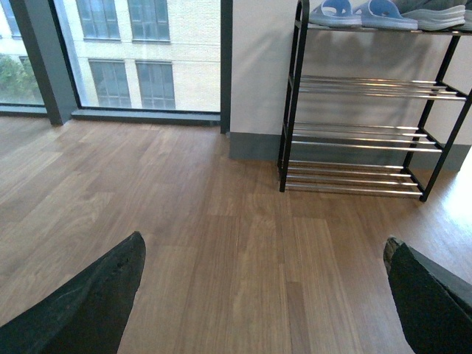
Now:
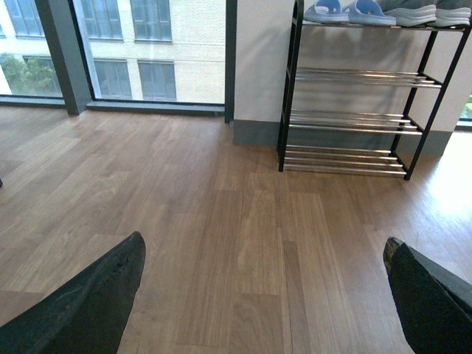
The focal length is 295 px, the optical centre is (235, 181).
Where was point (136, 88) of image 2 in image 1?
[137, 88]
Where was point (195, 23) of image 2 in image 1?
[196, 23]
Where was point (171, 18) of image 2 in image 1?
[169, 18]
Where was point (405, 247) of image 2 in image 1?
on the gripper
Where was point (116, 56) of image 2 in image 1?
[114, 56]
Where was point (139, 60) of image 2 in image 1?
[136, 61]
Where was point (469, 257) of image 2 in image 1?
out of view
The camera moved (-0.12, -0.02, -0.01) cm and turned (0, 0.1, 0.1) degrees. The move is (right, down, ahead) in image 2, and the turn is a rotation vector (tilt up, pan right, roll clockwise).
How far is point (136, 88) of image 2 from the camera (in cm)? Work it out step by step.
Same point in image 1: (137, 88)
Lens distortion: small
With the camera's turn undone = (137, 88) rotated by (0, -0.1, -0.1) degrees = (136, 88)
Parallax in x = 136 - 136 = 0 px, too small to triangulate
Depth ≈ 178.0 cm
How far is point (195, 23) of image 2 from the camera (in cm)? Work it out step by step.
Same point in image 1: (196, 23)
Lens distortion: small
With the camera's turn undone = (196, 23) rotated by (0, -0.1, -0.1) degrees = (195, 23)
Parallax in x = 195 - 195 = 0 px, too small to triangulate
Depth ≈ 156.3 cm
